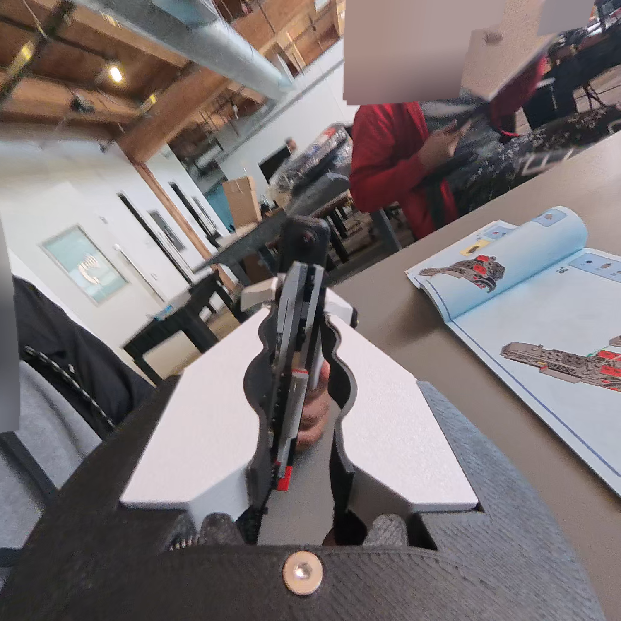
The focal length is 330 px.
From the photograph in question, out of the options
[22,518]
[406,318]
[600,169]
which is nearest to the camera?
[22,518]

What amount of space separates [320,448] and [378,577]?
0.770 feet

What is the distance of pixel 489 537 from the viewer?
56mm

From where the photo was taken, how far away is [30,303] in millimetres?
360

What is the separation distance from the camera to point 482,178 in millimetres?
1046

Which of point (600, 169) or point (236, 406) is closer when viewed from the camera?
point (236, 406)

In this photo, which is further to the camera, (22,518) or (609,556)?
(22,518)

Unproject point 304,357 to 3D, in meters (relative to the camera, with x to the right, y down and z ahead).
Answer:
(-0.003, 0.021, 0.140)

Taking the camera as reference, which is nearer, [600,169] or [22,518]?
[22,518]

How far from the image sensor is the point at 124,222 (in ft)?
15.927

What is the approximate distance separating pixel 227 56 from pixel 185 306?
143.44 inches

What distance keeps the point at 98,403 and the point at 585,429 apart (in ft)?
1.422

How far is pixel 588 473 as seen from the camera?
0.152 meters

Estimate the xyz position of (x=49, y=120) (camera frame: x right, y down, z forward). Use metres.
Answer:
(-3.434, -2.456, 4.610)

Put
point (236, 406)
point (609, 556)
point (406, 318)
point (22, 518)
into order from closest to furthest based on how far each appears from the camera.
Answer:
1. point (236, 406)
2. point (609, 556)
3. point (22, 518)
4. point (406, 318)

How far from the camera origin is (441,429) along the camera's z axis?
0.079 m

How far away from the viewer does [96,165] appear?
500.7cm

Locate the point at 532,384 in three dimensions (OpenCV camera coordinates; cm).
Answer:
(14.0, 4.8, 20.9)

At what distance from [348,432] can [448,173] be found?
1.150m

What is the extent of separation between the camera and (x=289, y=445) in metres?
0.140

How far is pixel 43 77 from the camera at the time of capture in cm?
403.1

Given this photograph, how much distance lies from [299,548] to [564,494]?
0.164m

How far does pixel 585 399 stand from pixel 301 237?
230 millimetres
